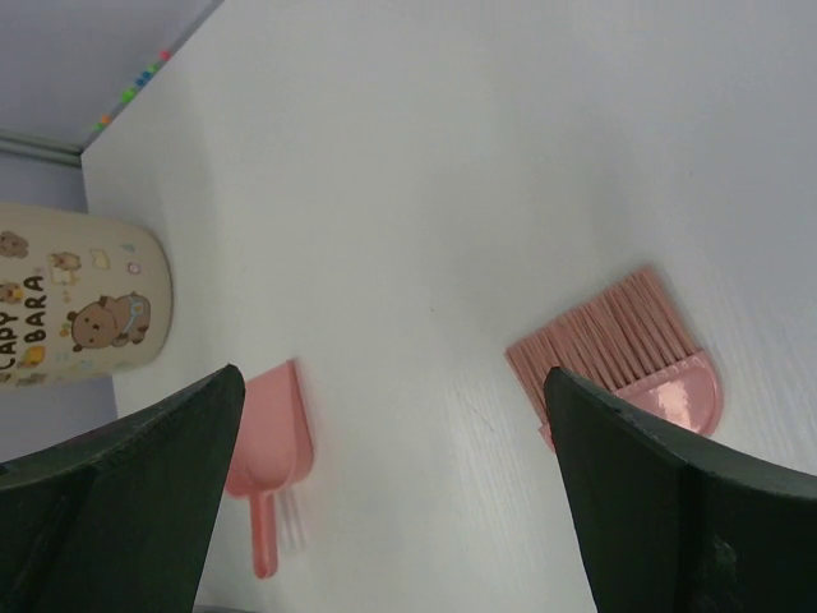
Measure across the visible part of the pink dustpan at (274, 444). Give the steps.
Actual span: about 19.5 cm
Edges: (252, 550), (292, 361)
Span in pixels = sqrt((292 - 252)^2 + (550 - 361)^2) = 193 px
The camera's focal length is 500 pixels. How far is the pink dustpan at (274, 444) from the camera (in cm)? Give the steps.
Depth = focal length * actual span / span in pixels = 500 * 19.5 / 193 = 50.5 cm
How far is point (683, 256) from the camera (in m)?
0.311
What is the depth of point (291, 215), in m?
0.524
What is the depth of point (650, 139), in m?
0.321
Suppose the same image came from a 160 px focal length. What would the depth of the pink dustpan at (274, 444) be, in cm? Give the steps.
Depth = focal length * actual span / span in pixels = 160 * 19.5 / 193 = 16.2 cm
